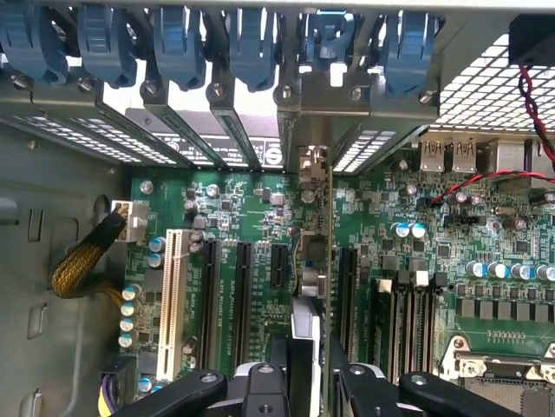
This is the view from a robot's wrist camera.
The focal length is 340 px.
### Which is nearer in depth, point <355, 31> or point <201, 199>?
point <355, 31>

### Which is nearer in depth, point <346, 42> or point <352, 204>?
point <346, 42>

### Which is nearer in depth, point <105, 137> or point <500, 69>?
point <500, 69>

